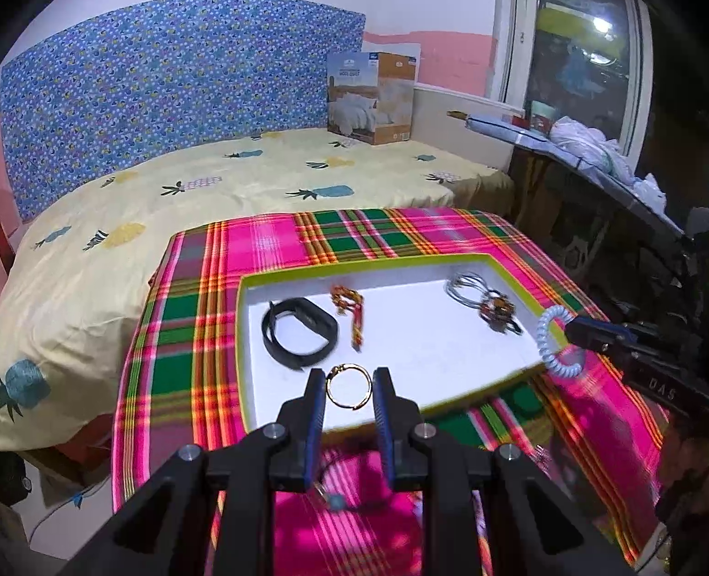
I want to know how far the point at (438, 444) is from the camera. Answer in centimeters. Maybe 6.8 cm.
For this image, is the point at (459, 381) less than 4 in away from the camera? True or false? false
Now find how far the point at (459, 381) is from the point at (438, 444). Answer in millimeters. Best guess: 155 mm.
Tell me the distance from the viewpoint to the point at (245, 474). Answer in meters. It's 0.055 m away.
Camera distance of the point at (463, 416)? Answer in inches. Approximately 7.3 in.
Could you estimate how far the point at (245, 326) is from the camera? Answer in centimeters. Around 21.5 cm.
